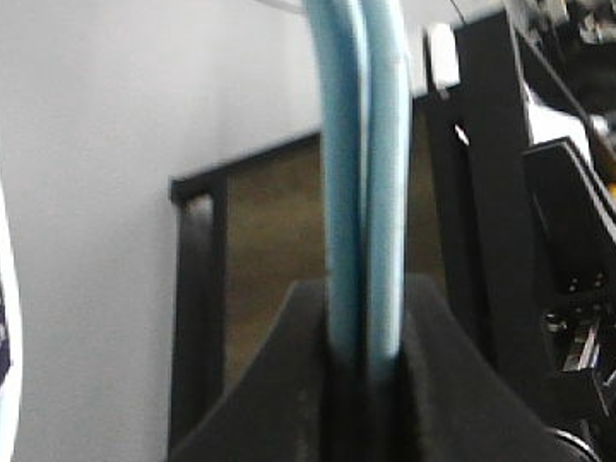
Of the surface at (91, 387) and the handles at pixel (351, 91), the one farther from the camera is the surface at (91, 387).
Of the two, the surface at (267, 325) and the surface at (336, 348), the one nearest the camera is the surface at (336, 348).
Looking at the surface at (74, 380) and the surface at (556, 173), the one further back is the surface at (74, 380).
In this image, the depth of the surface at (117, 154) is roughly one hundred fifty-six centimetres.
